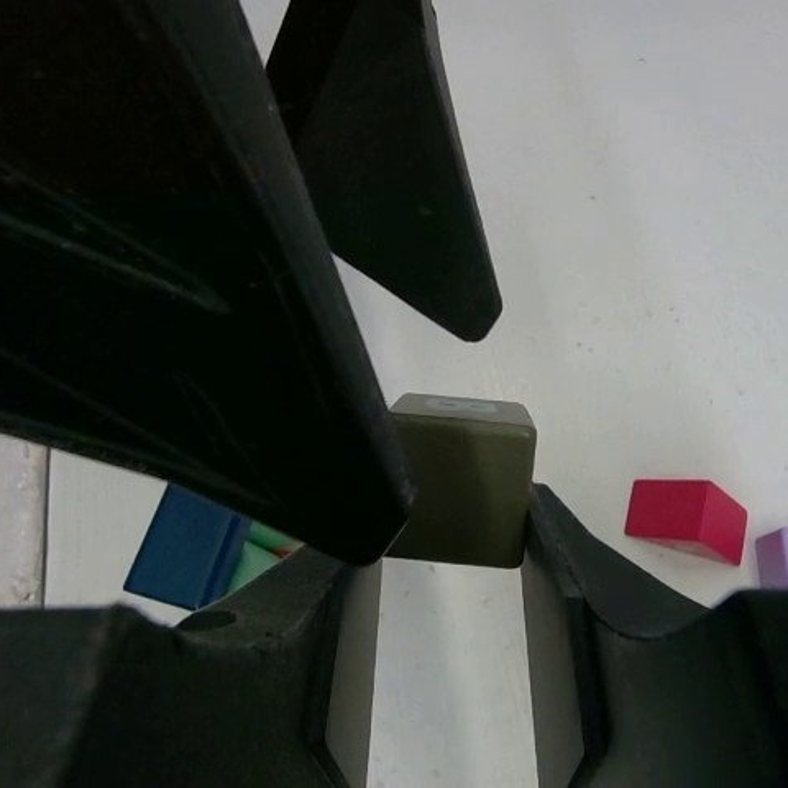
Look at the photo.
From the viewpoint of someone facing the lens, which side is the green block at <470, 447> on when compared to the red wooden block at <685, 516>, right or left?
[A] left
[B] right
B
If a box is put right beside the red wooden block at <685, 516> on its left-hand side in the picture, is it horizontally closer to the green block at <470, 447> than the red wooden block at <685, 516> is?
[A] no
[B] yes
B
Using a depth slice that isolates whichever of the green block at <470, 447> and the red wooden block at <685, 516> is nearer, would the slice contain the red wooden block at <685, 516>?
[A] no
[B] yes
A
